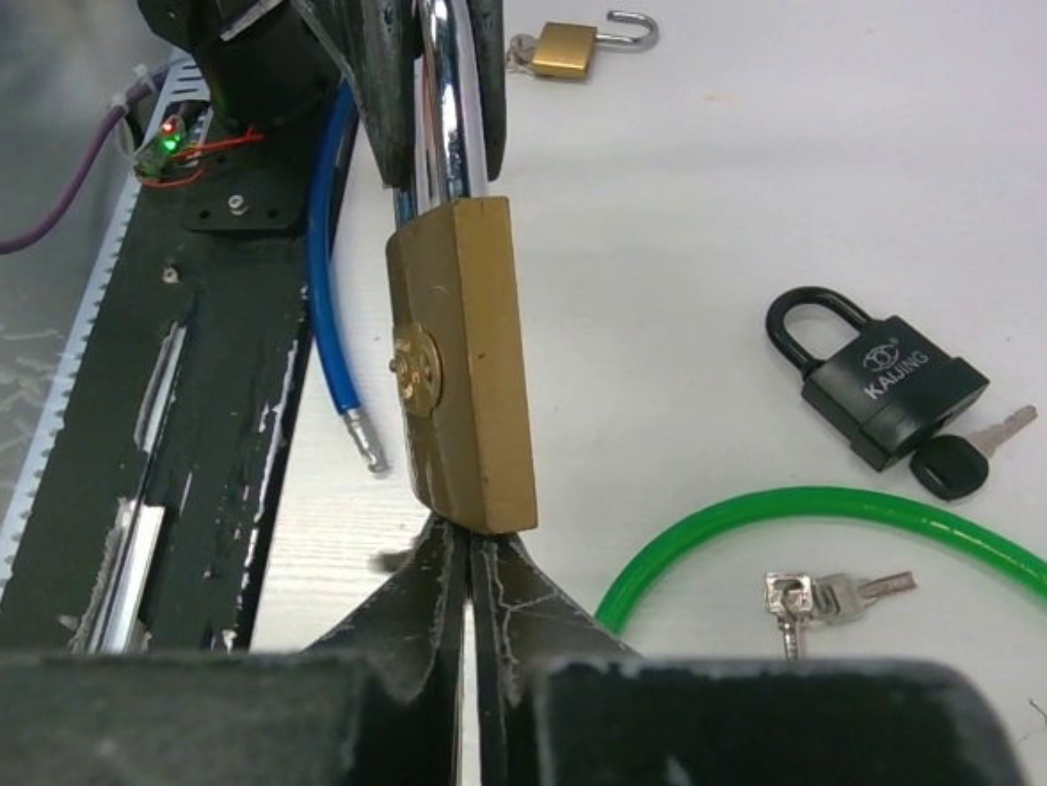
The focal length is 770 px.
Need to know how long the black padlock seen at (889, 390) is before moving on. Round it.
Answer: 3 inches
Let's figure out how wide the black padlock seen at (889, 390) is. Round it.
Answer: 2 inches
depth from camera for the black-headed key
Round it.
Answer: 12 inches
